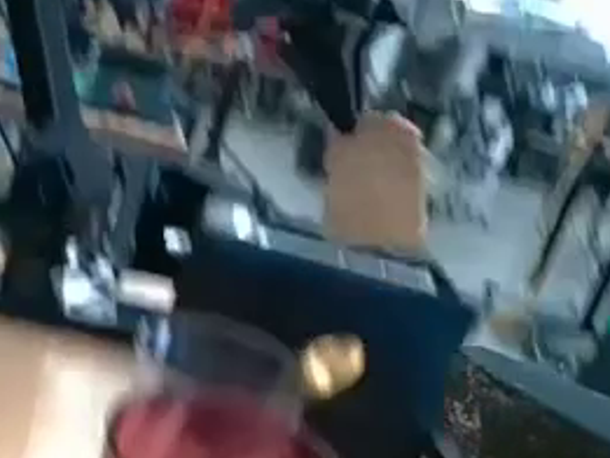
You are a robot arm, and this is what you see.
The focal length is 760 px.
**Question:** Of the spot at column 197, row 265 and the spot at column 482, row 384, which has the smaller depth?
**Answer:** the spot at column 482, row 384

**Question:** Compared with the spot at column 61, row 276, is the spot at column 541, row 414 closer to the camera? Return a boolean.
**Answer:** true

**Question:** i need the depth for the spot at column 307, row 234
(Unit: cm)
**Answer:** 62.5 cm

